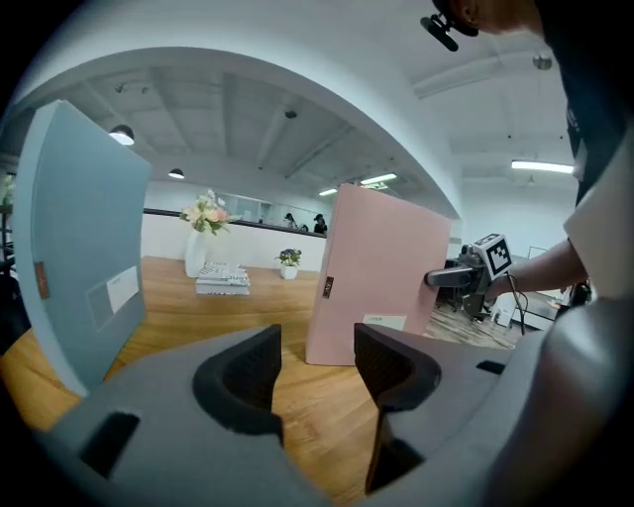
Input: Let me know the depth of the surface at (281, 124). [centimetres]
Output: 288.7 cm.
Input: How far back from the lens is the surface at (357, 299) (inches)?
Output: 8.6 in.
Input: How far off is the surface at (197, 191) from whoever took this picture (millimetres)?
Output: 4273 mm.
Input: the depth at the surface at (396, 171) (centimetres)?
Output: 368.5 cm.
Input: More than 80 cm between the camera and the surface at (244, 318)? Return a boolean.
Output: False
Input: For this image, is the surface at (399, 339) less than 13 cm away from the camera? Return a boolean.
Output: True
